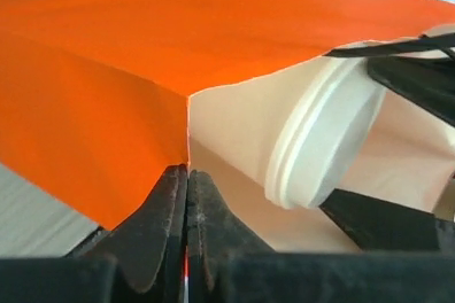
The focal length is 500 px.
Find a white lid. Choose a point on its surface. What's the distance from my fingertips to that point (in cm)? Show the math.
Where the fingertips would meet: at (184, 174), depth ≈ 14.9 cm
White lid: at (323, 134), depth ≈ 22.3 cm
Forward = object depth - fingertip depth = 22.3 - 14.9 = 7.4 cm
Right of the fingertips ≈ 6.1 cm
Down from the fingertips ≈ -0.9 cm
Total distance = √(forward² + right² + down²) = √(7.4² + 6.1² + (-0.9)²) = 9.6 cm
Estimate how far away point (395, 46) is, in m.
0.21
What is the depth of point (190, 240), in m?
0.09
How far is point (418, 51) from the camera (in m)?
0.21
